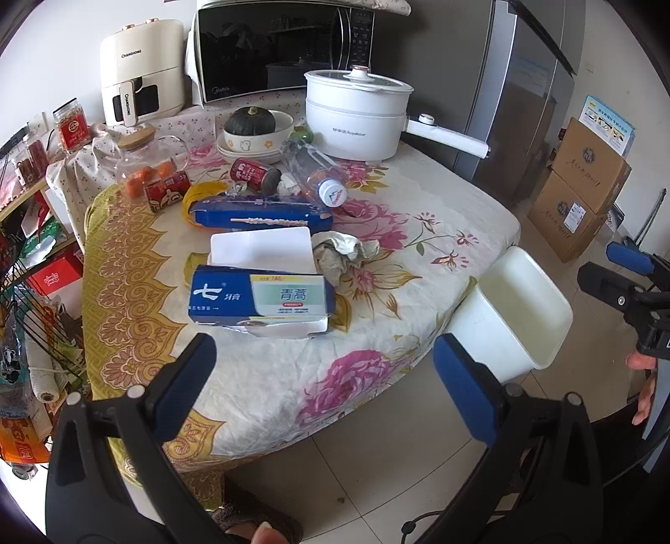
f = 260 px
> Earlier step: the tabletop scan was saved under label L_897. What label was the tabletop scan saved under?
L_897
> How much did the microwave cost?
Can't tell from the photo.
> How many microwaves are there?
There is one microwave.
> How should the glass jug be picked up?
Gently, with a steady grip.
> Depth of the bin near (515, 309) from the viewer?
19.5 in.
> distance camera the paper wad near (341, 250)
11.8 in.
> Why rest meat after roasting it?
So it keeps its juices.
